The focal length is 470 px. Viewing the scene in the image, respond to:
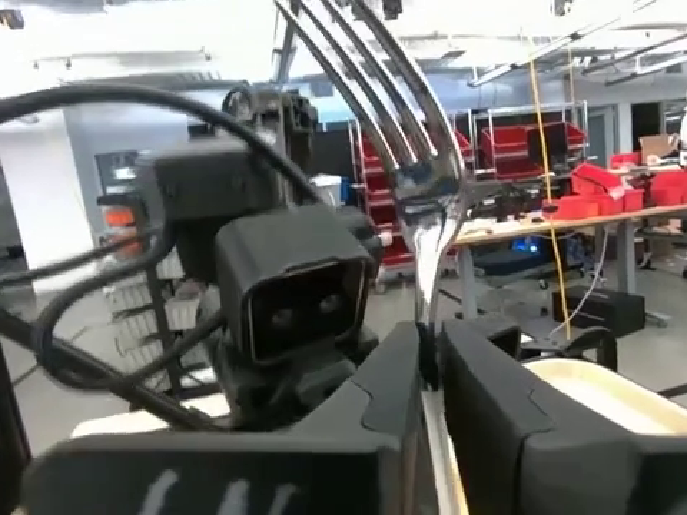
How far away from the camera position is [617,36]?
4379 millimetres

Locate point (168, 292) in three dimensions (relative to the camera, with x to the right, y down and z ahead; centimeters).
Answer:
(-92.6, 18.7, 253.5)

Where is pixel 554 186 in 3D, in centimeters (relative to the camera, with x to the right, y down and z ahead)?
(138.3, -46.4, 290.8)

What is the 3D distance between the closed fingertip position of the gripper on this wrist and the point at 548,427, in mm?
51

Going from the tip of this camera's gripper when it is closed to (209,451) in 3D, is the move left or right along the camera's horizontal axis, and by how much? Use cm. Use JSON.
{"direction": "left", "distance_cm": 3.0}

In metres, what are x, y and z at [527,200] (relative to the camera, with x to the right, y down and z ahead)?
(1.059, -0.325, 2.571)

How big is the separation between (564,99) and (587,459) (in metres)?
5.400

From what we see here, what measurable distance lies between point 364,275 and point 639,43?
559.7 cm

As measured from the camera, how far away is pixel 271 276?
0.155m

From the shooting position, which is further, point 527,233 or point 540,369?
point 527,233

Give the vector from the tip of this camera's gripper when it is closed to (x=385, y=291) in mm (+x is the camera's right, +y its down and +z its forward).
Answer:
(357, 275, 3912)

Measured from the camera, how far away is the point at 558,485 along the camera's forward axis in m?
0.047

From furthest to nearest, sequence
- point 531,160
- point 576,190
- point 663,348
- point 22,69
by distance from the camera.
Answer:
point 22,69 > point 531,160 > point 576,190 > point 663,348

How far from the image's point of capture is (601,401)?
1.712 ft

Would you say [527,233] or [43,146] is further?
[43,146]

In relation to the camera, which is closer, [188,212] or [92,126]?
[188,212]

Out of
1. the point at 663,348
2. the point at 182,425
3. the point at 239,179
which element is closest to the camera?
the point at 239,179

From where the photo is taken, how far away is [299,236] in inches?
6.58

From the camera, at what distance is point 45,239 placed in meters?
4.485

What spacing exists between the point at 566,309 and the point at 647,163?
4.134 feet

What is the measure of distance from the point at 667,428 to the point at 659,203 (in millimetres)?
2481

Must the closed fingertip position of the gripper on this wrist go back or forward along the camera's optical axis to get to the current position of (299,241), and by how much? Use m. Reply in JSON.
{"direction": "forward", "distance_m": 0.058}

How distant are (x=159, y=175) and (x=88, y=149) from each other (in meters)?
5.019

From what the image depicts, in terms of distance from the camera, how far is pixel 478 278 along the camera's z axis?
3066mm

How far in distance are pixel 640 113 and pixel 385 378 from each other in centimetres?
567.2

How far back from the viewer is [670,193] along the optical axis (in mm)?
2407

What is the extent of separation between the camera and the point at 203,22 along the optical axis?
13.622 feet
